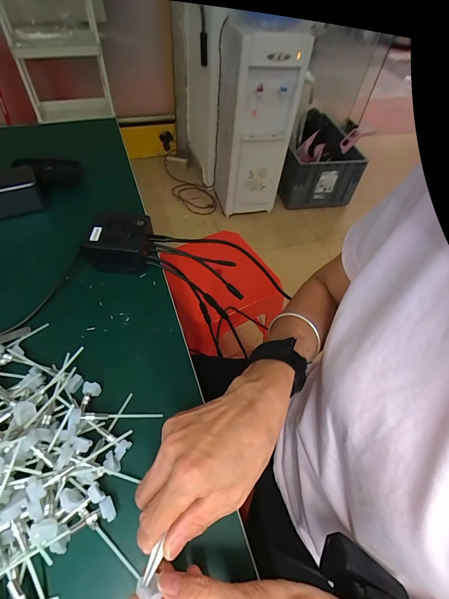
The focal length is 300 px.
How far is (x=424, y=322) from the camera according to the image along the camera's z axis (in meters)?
0.218

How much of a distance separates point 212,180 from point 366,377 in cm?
200.5

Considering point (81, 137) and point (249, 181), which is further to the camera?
point (249, 181)

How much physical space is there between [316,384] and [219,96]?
171.0cm

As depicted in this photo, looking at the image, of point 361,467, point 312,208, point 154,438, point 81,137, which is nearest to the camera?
point 361,467

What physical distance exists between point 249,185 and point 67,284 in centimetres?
144.4

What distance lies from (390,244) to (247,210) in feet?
5.386

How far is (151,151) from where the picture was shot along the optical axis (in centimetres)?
226.2

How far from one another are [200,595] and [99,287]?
337mm

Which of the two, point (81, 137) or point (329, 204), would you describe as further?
point (329, 204)

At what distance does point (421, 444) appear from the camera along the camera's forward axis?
0.209m

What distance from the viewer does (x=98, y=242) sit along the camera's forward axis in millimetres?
397

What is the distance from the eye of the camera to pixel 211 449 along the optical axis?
0.210m

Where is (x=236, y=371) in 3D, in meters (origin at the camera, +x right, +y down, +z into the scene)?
(0.022, 0.136, 0.575)

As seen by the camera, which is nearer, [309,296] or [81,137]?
[309,296]

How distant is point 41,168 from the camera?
533 millimetres

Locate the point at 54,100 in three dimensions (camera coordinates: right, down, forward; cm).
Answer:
(-94.0, -110.0, 166.7)

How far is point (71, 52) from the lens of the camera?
133.1cm

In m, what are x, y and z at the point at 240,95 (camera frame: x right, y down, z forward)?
(0.068, -0.886, 1.313)

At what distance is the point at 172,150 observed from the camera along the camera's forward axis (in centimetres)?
227.2

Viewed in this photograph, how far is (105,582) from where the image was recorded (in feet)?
0.797

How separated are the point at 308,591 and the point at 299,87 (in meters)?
1.694

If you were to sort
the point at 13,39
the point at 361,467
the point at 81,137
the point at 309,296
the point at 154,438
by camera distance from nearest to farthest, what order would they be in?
1. the point at 361,467
2. the point at 154,438
3. the point at 309,296
4. the point at 81,137
5. the point at 13,39
